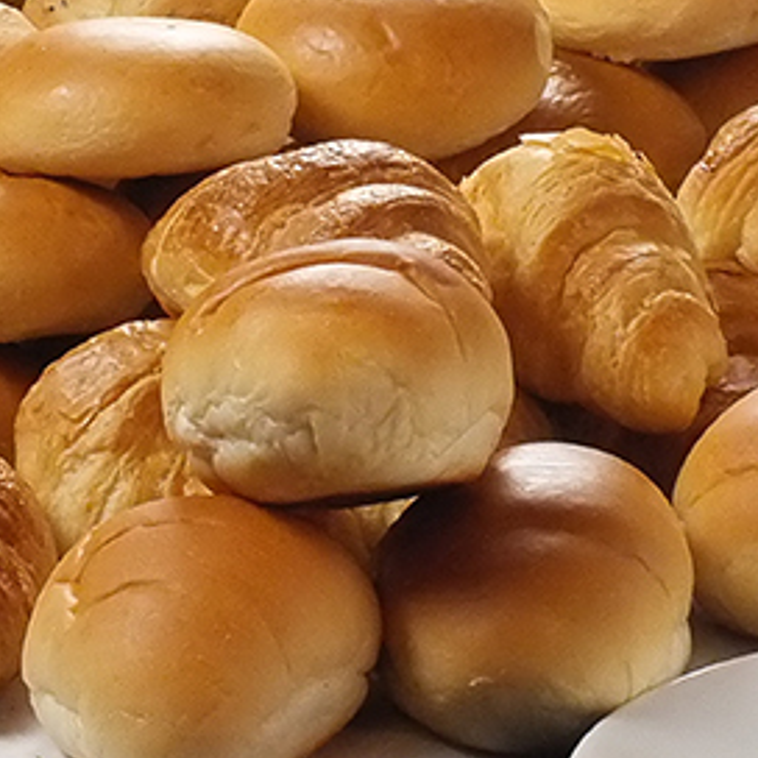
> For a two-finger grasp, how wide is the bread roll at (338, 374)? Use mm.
73
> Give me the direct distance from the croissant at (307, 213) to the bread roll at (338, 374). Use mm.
96
